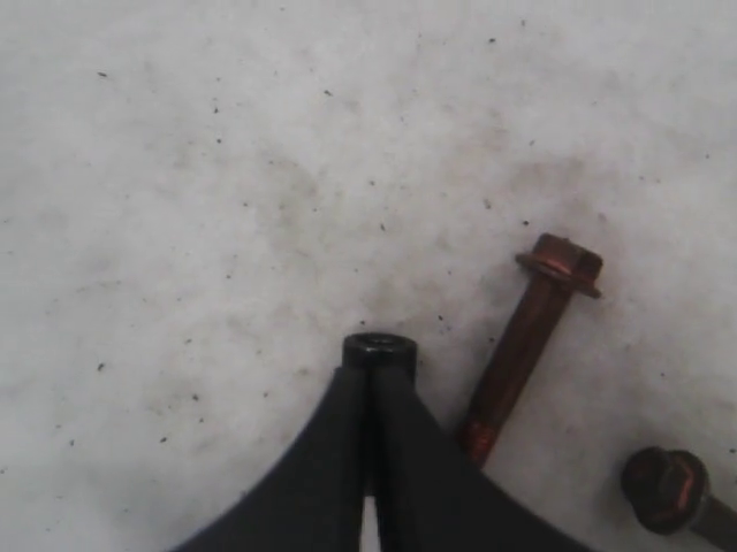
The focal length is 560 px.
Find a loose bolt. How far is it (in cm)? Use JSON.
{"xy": [525, 340], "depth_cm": 13.4}
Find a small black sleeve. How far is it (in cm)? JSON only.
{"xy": [378, 347], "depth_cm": 13.3}
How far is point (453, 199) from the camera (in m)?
0.14
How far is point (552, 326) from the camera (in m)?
0.13
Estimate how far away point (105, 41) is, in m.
0.14
